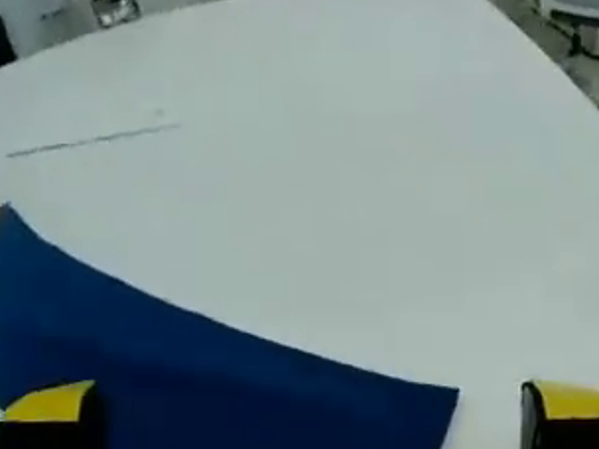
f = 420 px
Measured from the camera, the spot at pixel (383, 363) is 206 millimeters away.
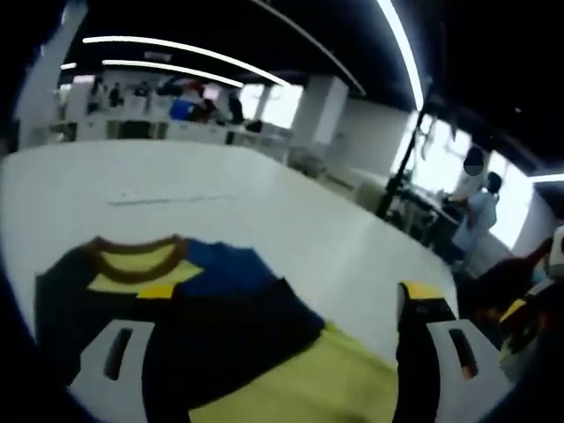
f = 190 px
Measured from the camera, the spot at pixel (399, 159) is 3901 millimeters away.
